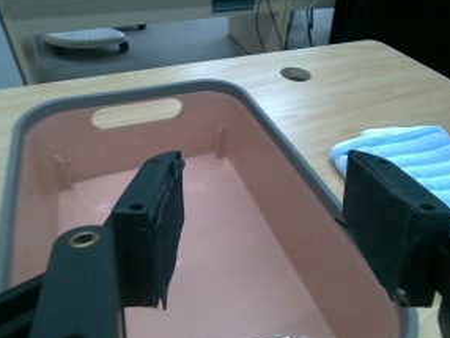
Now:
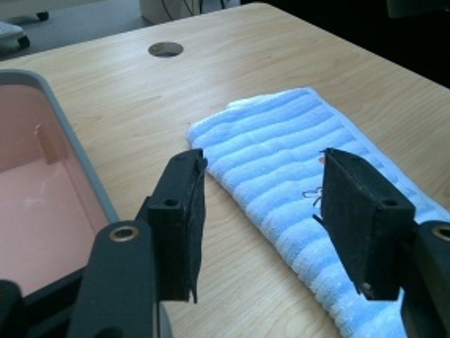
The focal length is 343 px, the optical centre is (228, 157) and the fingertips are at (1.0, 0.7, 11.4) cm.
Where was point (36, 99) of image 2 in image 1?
[233, 105]
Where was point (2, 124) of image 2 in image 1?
[195, 121]
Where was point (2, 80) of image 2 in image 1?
[208, 87]
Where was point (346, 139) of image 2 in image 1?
out of view
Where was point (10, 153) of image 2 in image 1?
[191, 145]
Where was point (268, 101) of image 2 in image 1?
[403, 133]
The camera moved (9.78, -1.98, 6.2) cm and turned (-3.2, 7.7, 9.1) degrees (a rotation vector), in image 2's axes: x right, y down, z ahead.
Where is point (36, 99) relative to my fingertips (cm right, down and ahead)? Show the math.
Same point in image 1: (233, 105)
Lens distortion: small
With the camera's turn undone = (233, 105) rotated by (3.2, -7.7, -9.1) degrees = (177, 88)
Disparity in x = 177 − 36 = 141 px
Pixels from centre = 177 − 228 = -51 px
Depth = (focal length × move right − pixels from centre × move ahead) ÷ disparity = (343 × 9.78 − (-51) × 6.2) ÷ 141 = (3354.54 − (-316.2)) ÷ 141 = 3670.74 ÷ 141 = 26.0 cm
Right of the camera = (x − centre x) × depth ÷ focal length = (36 − 228) × 26.0 ÷ 343 = -14.6 cm
Down from the camera = (y − centre y) × depth ÷ focal length = (99 − 157) × 26.0 ÷ 343 = -4.4 cm
Offset = (right, down, depth) − fingertips = (-14.6, -4.4, 26.0) − (1.0, 0.7, 11.4) = (-15.6, -5.1, 14.6) cm
Would closing now pinch that exact spot? no
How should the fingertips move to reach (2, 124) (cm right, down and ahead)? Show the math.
Same point in image 1: (195, 121)
Lens distortion: small
With the camera's turn undone = (195, 121) rotated by (3.2, -7.7, -9.1) degrees = (140, 110)
Disparity in x = 140 − 2 = 138 px
Pixels from centre = 140 − 228 = -88 px
Depth = (focal length × move right − pixels from centre × move ahead) ÷ disparity = (343 × 9.78 − (-88) × 6.2) ÷ 138 = (3354.54 − (-545.6)) ÷ 138 = 3900.14 ÷ 138 = 28.3 cm
Right of the camera ≈ -18.9 cm
Down from the camera ≈ -2.7 cm
Offset = (right, down, depth) − fingertips = (-18.9, -2.7, 28.3) − (1.0, 0.7, 11.4) = (-19.9, -3.4, 16.9) cm
Would closing now pinch that exact spot? no
